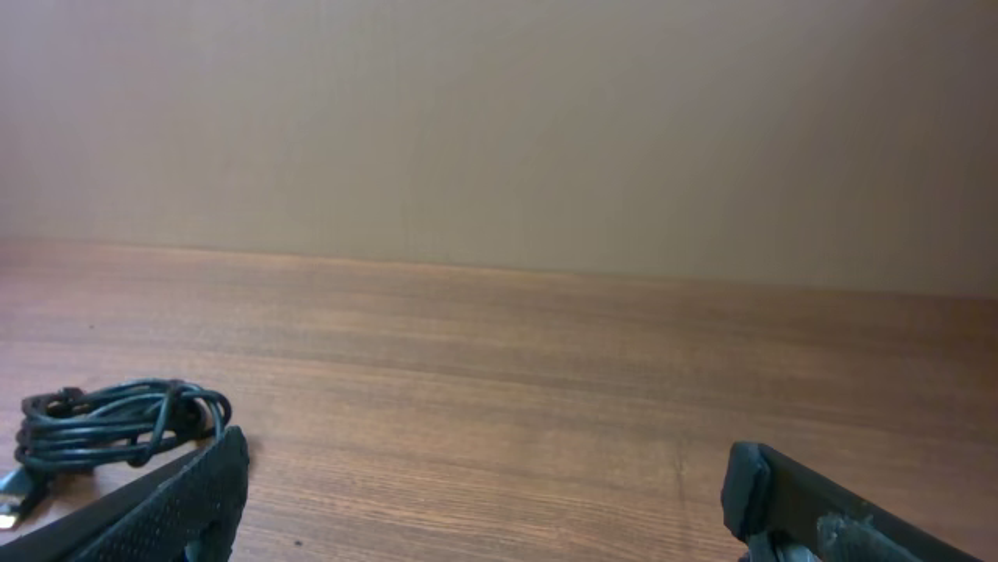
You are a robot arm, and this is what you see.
<question>What planar nudge makes the fingers point straight at the small plug? I need it in cm.</question>
<answer>left: 28.5 cm, down: 17.8 cm</answer>
<question>would 33 cm of forward travel leave the gripper short of the small plug
(yes/no)</question>
<answer>no</answer>
